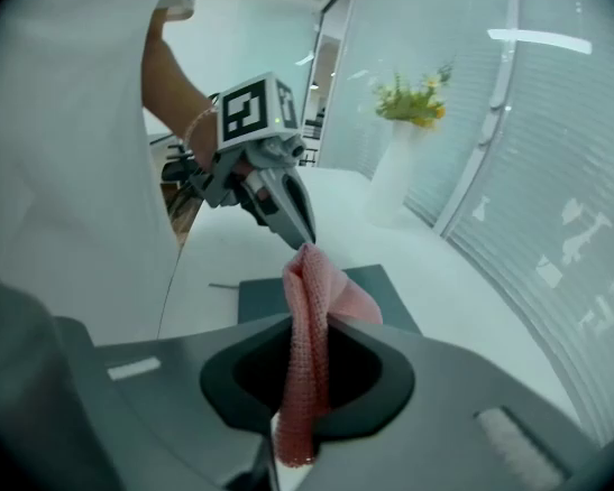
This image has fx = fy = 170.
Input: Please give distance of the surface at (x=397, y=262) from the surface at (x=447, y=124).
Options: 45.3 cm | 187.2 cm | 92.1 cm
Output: 45.3 cm
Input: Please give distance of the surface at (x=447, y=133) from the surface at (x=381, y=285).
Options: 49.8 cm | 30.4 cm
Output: 49.8 cm
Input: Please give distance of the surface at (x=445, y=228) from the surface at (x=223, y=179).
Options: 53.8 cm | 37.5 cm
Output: 53.8 cm
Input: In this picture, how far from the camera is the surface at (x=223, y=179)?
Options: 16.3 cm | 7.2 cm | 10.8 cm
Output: 16.3 cm
